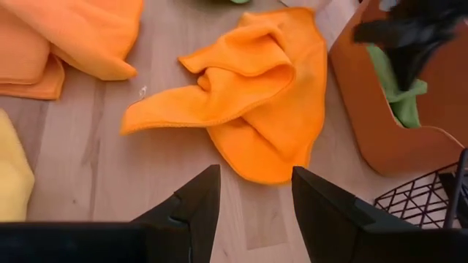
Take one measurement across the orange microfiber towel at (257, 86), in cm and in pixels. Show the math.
Real span ~ 19.9 cm
Edges: (179, 58), (324, 111)
Span in pixels = sqrt((324 - 179)**2 + (111 - 58)**2) = 154 px
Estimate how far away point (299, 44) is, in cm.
37.6
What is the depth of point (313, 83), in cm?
33.8
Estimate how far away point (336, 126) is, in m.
0.34
